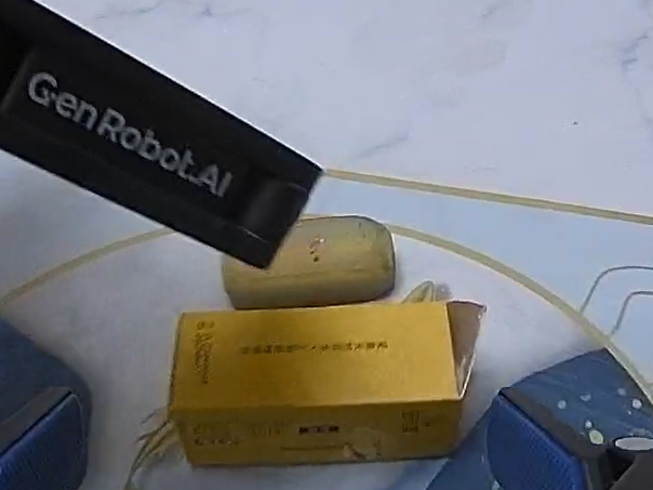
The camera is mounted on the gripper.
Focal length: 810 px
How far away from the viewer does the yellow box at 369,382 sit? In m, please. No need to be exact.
0.19 metres
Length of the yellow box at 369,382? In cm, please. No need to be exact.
7 centimetres
